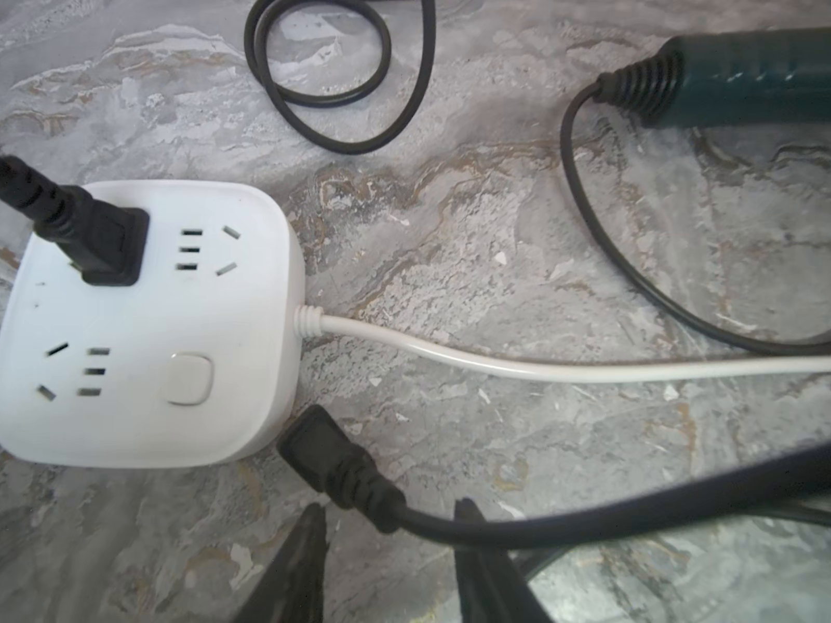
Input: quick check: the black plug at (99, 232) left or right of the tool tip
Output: left
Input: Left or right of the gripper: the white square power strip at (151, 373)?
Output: left
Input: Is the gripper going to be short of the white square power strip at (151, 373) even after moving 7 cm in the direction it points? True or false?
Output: false
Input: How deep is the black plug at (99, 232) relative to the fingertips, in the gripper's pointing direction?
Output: 4.7 cm
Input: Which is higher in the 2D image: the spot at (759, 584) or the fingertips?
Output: the fingertips
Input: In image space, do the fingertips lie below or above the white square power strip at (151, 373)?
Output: below
